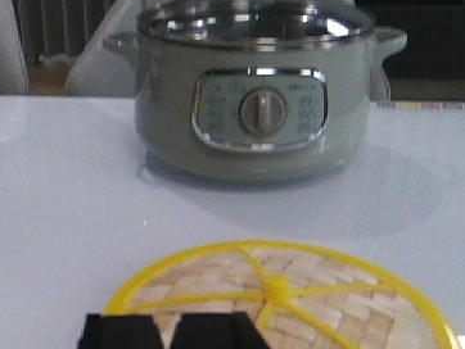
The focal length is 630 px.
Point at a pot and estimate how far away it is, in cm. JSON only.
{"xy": [254, 71], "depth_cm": 54.3}
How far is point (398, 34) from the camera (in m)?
0.638
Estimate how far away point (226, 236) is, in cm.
53.0
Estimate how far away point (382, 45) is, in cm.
62.0
